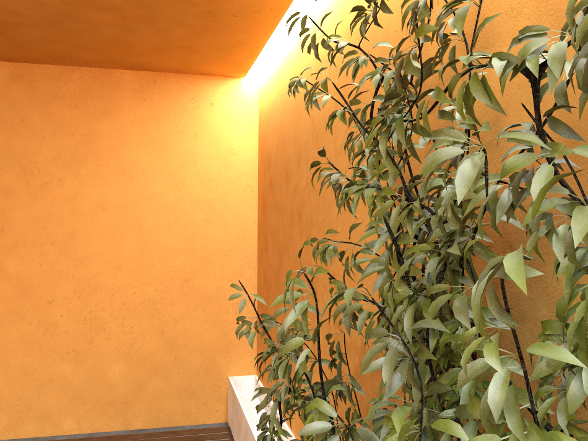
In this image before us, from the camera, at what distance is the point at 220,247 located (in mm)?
4737

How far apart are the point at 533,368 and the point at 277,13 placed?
2.60m

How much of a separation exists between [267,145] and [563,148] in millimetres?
3701

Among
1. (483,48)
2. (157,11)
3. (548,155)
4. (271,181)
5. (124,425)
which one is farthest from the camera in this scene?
(124,425)

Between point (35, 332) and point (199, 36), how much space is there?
2677mm

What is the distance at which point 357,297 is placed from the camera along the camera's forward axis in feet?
4.81

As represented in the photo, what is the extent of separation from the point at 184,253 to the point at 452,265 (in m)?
3.80

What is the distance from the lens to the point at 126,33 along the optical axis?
3.62 meters

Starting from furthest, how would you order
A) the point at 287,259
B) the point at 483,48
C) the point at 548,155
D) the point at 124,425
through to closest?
the point at 124,425
the point at 287,259
the point at 483,48
the point at 548,155

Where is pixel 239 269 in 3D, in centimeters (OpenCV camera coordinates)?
(-48, 43, 478)

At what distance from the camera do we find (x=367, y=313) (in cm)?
143

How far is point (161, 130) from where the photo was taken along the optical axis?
461cm

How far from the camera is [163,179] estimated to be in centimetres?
462

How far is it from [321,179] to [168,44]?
1.72 metres

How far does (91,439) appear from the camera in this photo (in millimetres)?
4339

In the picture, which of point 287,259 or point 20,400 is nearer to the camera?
point 287,259

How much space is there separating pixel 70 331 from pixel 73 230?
0.82 metres

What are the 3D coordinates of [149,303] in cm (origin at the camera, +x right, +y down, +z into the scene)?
(-122, 70, 460)

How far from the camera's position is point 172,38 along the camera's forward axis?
3731 millimetres

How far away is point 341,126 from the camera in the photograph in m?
2.63

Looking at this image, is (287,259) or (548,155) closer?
(548,155)

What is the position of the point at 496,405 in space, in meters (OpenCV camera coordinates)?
(0.24, 0.22, 0.66)
